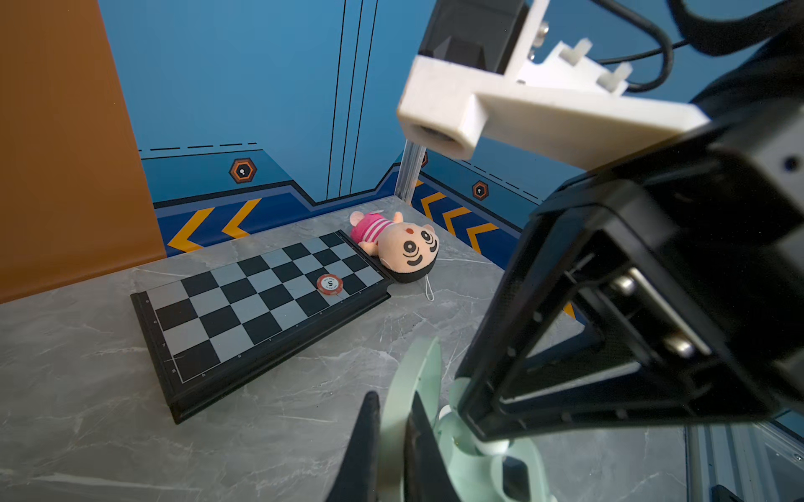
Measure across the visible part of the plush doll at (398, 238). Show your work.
True size ≈ 16.0 cm
Edge pixels: (371, 213), (431, 269)
Size in the image = √((431 − 371)² + (269 − 213)²) = 82 px
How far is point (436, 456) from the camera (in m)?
0.066
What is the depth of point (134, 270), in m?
0.421
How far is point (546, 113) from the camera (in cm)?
9.0
